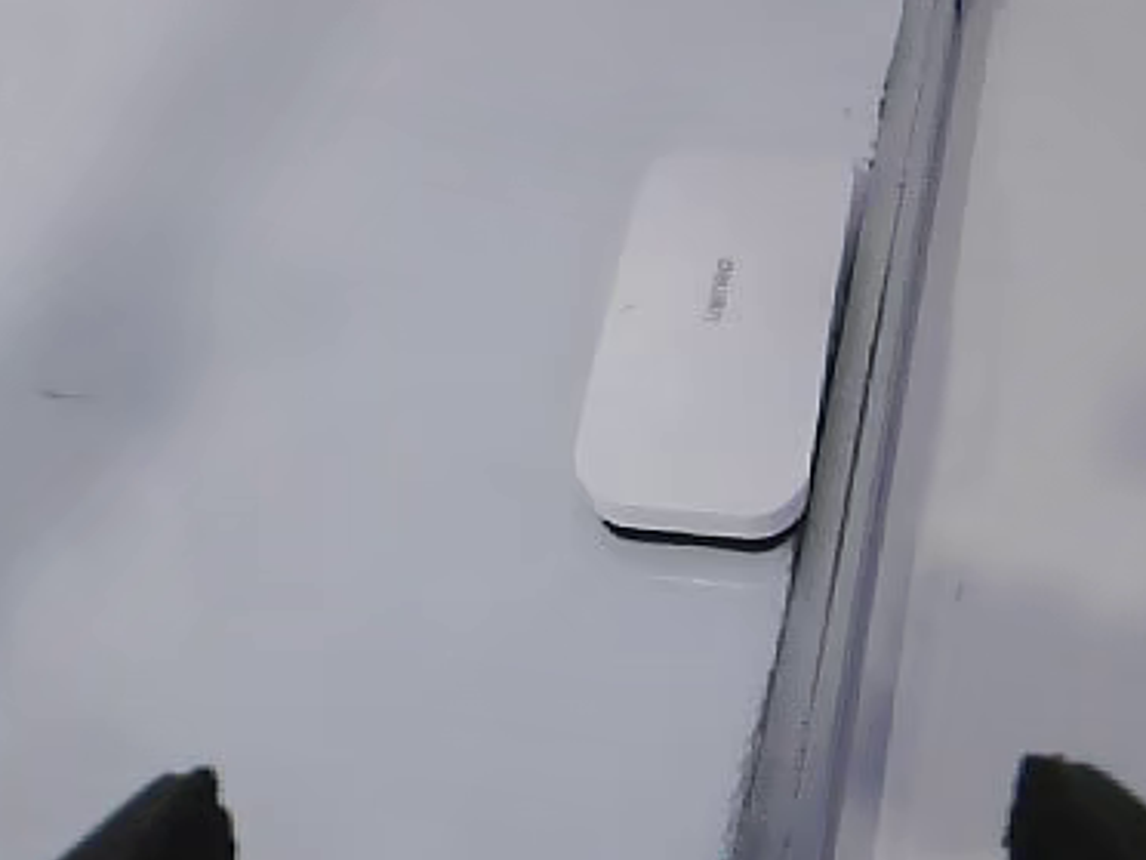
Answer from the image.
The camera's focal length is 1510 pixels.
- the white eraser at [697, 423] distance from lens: 41 cm
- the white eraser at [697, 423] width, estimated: 6 cm
